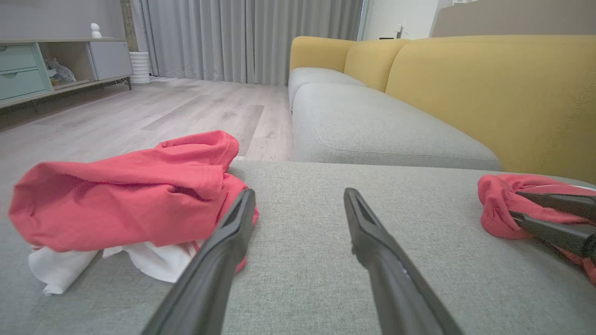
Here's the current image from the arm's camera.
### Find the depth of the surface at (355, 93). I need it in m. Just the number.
1.11

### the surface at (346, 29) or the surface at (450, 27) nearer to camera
surface at (450, 27)

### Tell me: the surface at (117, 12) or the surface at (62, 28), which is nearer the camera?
surface at (62, 28)

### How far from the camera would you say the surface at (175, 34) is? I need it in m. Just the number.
2.99

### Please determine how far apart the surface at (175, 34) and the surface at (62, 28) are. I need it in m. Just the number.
1.37

